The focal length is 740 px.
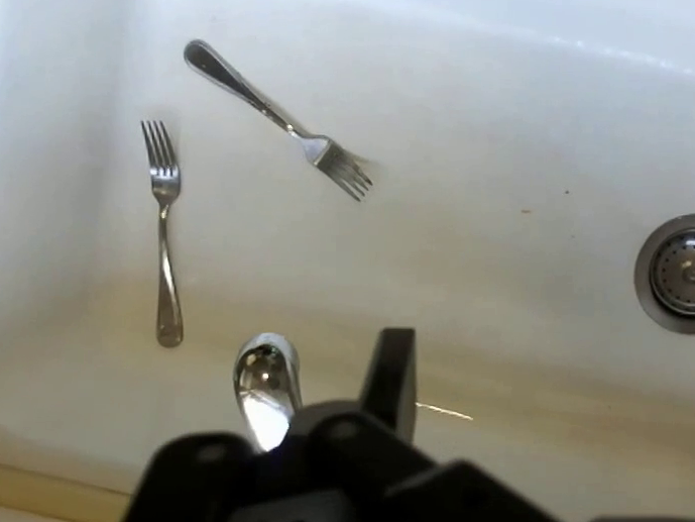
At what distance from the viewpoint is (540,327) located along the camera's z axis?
686mm

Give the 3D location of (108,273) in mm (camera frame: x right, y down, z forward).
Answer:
(-222, 12, 748)

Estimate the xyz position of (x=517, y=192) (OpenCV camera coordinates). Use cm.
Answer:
(15.7, -6.4, 67.0)

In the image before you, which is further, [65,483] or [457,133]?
[457,133]

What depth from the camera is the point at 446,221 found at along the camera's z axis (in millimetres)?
689

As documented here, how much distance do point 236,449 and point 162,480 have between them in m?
0.011

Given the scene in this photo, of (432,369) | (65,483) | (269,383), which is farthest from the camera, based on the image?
(432,369)

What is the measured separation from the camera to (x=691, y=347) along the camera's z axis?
655mm

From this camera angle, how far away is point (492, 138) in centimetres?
66.7

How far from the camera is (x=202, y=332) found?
29.73 inches

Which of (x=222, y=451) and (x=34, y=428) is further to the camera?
(x=34, y=428)

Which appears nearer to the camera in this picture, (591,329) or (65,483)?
(65,483)

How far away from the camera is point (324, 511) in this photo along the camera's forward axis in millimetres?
114

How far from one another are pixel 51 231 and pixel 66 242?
0.022 metres

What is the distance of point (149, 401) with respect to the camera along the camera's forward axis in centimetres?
70.2

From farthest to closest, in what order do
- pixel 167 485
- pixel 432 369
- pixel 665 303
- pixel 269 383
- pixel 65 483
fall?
1. pixel 432 369
2. pixel 665 303
3. pixel 65 483
4. pixel 269 383
5. pixel 167 485

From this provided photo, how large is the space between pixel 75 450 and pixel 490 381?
0.360m

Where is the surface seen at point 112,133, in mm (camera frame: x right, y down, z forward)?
(-209, -115, 721)

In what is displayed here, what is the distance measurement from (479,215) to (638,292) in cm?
16.6

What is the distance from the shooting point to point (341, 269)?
71.7 cm

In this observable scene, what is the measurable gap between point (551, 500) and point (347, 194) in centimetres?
33.7

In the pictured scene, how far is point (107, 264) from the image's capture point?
0.746 metres

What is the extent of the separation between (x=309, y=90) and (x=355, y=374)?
0.895ft
